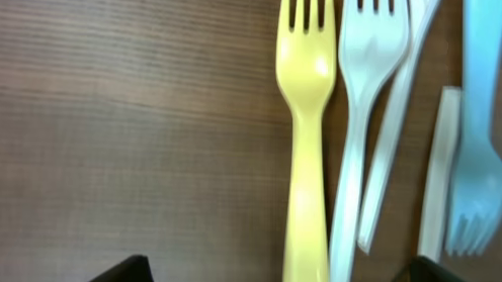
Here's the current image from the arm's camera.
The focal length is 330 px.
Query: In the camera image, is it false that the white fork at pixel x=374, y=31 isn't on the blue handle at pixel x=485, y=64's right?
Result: no
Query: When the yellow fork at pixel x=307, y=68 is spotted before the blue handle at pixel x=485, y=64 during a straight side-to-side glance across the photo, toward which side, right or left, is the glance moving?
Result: right
